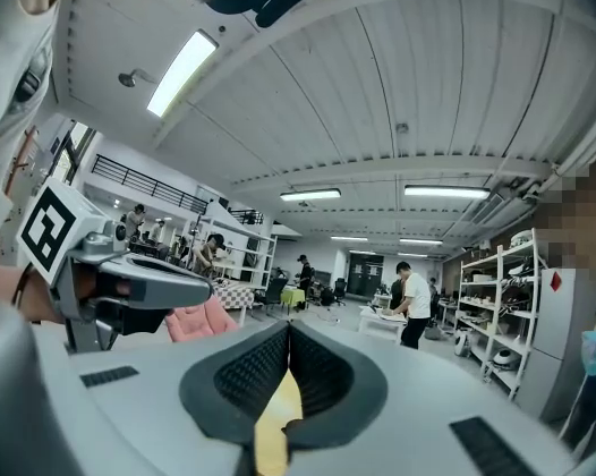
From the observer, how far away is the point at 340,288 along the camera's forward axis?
18.534ft

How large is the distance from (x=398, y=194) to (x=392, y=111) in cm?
194.4

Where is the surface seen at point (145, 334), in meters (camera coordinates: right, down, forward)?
(-2.015, 1.298, 1.597)

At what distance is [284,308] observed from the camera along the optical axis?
15.749 ft

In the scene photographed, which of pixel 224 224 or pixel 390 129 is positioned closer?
pixel 390 129

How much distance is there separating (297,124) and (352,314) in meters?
5.40

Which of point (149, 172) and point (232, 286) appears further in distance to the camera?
point (149, 172)

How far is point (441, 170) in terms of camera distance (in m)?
1.76

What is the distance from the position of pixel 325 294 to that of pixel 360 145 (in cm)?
476.0

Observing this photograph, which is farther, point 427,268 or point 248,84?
point 427,268

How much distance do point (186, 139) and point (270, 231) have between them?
3226 mm

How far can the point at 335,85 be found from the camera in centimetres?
127.6

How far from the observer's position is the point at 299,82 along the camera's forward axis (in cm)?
130.1

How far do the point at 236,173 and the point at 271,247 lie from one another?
236.2 cm

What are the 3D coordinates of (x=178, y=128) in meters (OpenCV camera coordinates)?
(-1.834, -1.697, 2.013)

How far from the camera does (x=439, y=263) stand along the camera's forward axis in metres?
4.68

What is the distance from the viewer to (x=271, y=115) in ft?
5.79

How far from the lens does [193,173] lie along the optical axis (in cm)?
323.2

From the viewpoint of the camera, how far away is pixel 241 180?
3648 millimetres

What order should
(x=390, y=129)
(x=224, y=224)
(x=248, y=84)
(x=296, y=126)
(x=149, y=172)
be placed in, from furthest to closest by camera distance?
(x=149, y=172), (x=224, y=224), (x=296, y=126), (x=390, y=129), (x=248, y=84)

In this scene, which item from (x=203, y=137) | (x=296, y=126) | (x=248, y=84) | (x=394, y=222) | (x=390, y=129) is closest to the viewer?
(x=248, y=84)

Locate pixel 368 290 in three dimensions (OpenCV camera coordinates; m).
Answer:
(2.451, 1.818, 5.513)

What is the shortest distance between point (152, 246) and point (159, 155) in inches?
96.72
